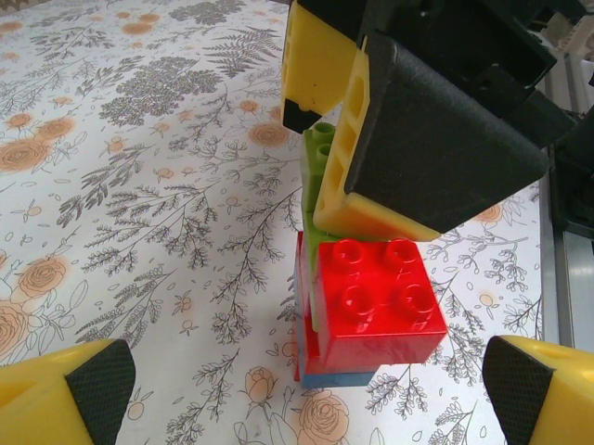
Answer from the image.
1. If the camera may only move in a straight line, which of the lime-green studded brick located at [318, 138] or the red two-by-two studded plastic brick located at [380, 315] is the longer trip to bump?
The lime-green studded brick.
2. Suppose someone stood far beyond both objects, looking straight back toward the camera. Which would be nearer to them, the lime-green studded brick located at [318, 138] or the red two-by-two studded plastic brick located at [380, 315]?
The lime-green studded brick.
